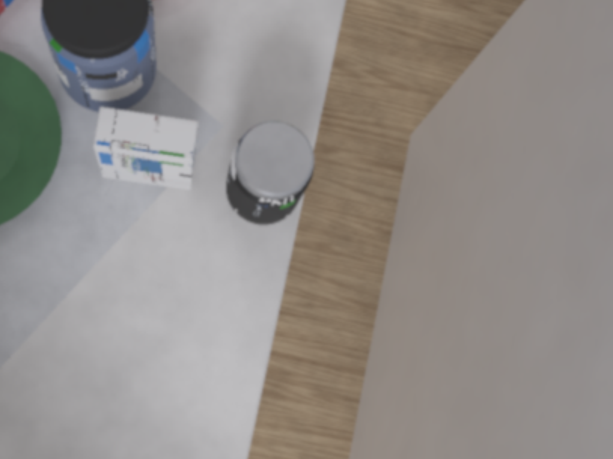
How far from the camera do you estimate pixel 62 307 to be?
0.718 meters

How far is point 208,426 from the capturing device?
0.716m

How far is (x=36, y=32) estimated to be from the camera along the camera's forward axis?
0.756 meters

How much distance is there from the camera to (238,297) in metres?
0.738

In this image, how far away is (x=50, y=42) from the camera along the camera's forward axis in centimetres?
64.5

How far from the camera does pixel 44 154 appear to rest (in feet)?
2.381
